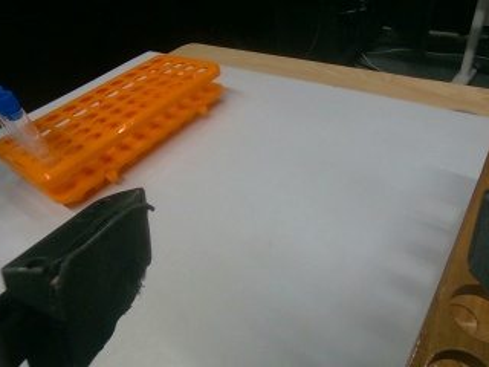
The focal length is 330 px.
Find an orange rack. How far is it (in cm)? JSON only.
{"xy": [103, 130], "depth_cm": 33.8}
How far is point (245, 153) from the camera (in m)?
0.354
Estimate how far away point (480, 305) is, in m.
0.130
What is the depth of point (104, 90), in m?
0.418
